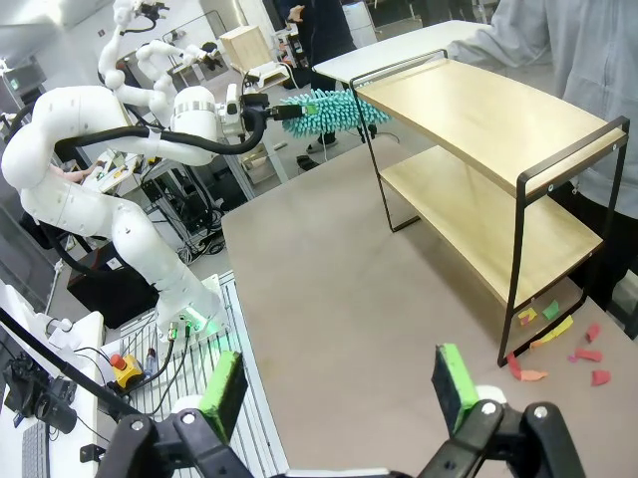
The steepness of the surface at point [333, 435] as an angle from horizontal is 0°.
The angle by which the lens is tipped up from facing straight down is 50°.
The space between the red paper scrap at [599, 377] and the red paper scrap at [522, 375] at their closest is 7.9 cm.
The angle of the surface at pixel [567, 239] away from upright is 90°.
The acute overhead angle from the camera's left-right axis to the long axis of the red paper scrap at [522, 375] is 45°.
